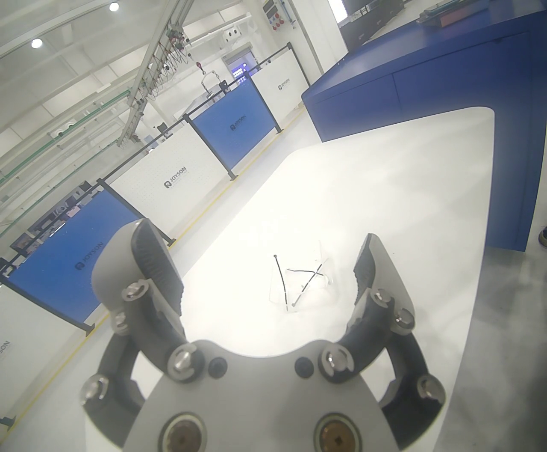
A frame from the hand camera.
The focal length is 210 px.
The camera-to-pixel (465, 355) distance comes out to 0.18m.
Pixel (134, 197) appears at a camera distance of 2.68m.
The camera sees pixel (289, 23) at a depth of 3.64m.
